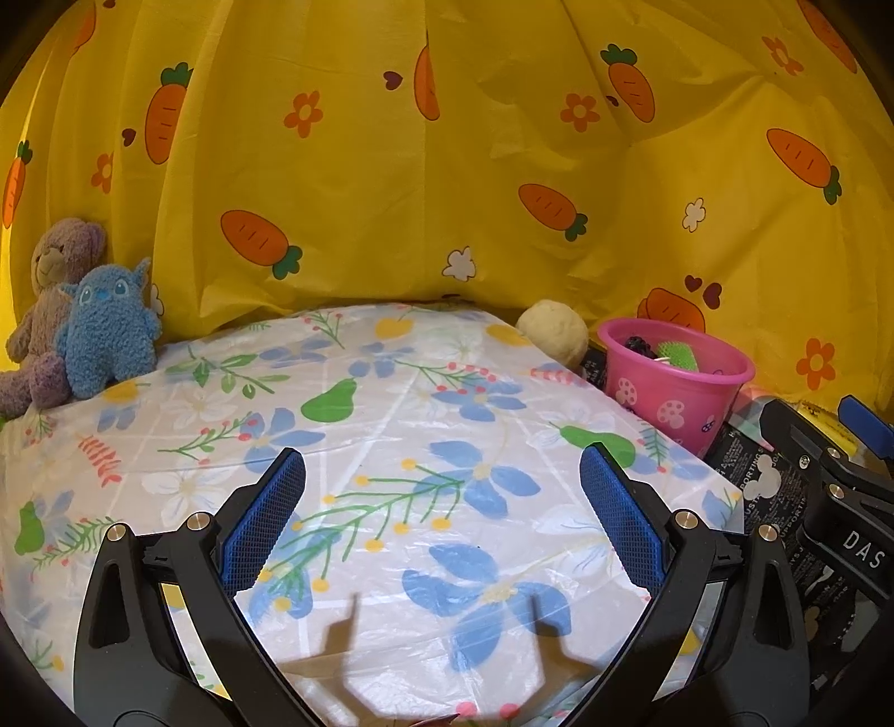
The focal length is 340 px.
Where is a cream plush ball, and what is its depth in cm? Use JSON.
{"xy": [552, 329], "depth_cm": 56.8}
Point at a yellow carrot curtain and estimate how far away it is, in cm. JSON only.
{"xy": [447, 167], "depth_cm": 46.6}
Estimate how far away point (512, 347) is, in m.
0.50
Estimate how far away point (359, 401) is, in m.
0.37
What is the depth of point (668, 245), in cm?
53.2
